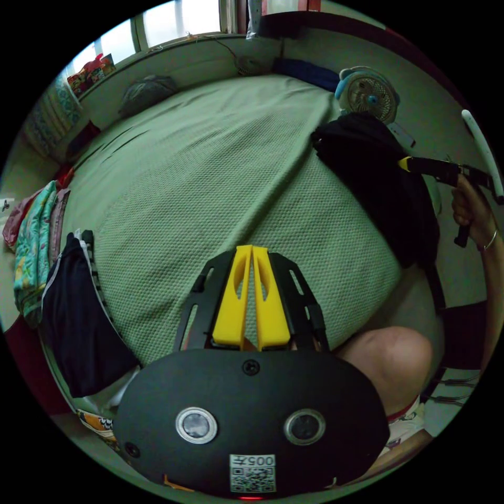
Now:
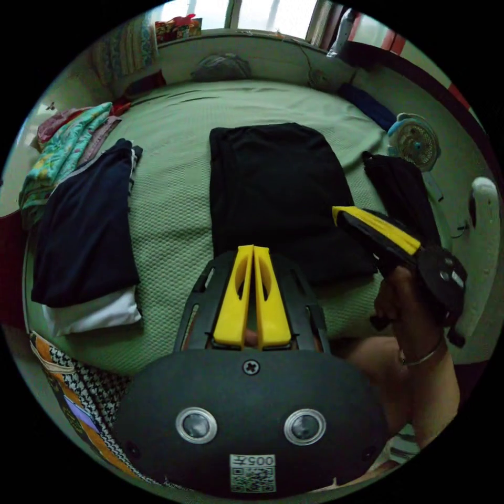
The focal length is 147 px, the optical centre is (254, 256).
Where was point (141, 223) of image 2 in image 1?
[118, 311]
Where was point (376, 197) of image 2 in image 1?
[341, 183]
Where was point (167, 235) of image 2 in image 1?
[141, 318]
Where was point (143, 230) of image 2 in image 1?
[123, 317]
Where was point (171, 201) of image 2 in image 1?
[132, 285]
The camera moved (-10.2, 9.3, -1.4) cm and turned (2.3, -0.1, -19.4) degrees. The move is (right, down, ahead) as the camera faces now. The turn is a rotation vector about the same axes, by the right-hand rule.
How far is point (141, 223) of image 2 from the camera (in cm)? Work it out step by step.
In image 1: (118, 311)
Lens distortion: too large to triangulate
Estimated depth: about 24.5 cm
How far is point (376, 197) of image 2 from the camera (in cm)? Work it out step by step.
In image 1: (341, 183)
Lens distortion: too large to triangulate
Estimated depth: about 34.1 cm
